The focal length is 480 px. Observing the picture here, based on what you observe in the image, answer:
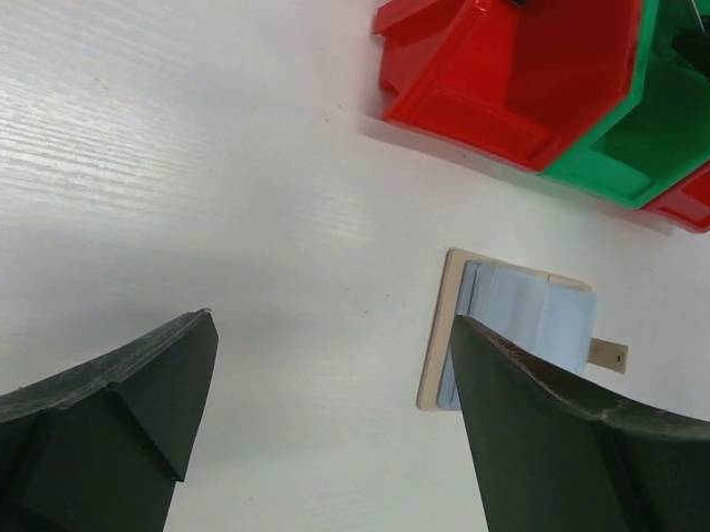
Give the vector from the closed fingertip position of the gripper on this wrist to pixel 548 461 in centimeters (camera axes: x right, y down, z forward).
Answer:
(3.8, 1.3, -7.3)

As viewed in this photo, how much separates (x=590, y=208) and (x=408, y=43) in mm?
230

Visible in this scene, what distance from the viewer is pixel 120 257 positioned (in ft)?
0.67

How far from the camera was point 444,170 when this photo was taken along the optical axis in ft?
0.99

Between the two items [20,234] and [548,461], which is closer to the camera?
[548,461]

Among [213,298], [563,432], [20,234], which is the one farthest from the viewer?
[213,298]

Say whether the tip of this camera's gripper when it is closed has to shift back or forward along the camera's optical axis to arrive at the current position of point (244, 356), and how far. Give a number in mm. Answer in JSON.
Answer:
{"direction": "forward", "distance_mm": 89}

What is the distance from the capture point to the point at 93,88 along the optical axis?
0.630ft

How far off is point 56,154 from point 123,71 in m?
0.04

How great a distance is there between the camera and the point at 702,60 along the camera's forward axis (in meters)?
0.29

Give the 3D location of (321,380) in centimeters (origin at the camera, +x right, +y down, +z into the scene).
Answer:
(-1.9, 6.3, 26.4)

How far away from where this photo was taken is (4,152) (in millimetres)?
178

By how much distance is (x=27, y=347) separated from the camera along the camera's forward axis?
18.7 cm

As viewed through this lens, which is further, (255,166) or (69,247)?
(255,166)

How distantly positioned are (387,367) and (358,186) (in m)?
0.11

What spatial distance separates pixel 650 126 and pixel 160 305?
14.17 inches

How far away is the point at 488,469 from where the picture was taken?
0.11 m

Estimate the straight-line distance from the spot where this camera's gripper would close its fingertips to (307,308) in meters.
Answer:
0.11

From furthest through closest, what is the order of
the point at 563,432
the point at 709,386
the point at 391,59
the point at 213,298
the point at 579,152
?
1. the point at 709,386
2. the point at 579,152
3. the point at 391,59
4. the point at 213,298
5. the point at 563,432

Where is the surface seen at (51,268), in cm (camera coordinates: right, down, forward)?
(-12.2, 0.1, 18.9)

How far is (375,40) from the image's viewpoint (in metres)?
0.27

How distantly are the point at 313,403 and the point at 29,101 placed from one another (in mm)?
191

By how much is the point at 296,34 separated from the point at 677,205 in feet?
1.08

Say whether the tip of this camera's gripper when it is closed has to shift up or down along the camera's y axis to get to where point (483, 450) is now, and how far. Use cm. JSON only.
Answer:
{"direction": "down", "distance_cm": 2.5}

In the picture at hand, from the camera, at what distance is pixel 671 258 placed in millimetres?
480

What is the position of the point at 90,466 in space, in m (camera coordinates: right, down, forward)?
(-0.044, 0.033, 0.078)

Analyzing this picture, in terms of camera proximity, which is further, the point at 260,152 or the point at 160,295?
the point at 260,152
